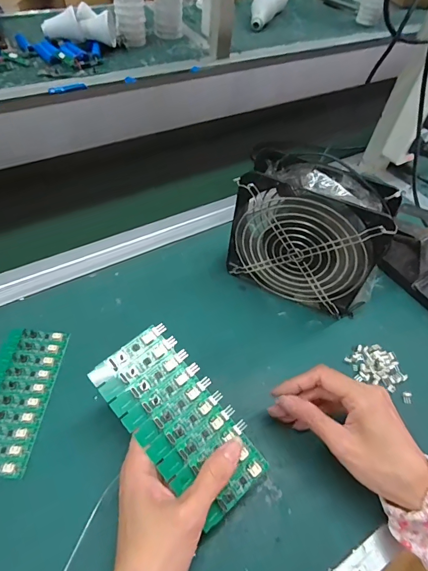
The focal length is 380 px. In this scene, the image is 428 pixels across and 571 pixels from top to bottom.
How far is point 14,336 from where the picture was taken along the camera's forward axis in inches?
15.02

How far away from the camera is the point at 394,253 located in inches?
20.55

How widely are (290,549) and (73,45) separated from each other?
0.959 m

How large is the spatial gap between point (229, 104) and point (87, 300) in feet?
1.707

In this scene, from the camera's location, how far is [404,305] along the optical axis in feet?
1.511

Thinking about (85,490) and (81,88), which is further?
(81,88)

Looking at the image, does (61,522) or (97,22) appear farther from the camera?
(97,22)

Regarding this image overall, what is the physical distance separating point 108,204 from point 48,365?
741mm

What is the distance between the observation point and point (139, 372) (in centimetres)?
29.0

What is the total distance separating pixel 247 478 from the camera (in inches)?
10.74

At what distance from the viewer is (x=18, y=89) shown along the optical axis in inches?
27.18

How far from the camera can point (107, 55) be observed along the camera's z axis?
825mm

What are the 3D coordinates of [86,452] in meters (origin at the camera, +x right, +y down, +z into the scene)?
(-0.136, 0.177, 0.399)

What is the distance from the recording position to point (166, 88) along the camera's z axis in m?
0.699

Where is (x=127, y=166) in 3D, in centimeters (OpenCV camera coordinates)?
(-23.5, -32.3, 102.0)

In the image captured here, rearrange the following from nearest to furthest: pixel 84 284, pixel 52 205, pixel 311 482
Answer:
pixel 311 482 < pixel 84 284 < pixel 52 205

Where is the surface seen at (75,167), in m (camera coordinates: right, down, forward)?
(-0.354, -0.302, 0.962)

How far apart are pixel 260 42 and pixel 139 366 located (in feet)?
3.543

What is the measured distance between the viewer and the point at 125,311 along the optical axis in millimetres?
427

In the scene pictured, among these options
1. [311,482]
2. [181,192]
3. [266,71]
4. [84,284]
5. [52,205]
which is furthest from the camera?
[181,192]

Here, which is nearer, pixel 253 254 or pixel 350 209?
pixel 350 209

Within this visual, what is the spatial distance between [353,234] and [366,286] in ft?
0.285

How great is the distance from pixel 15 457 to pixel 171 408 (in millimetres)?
145
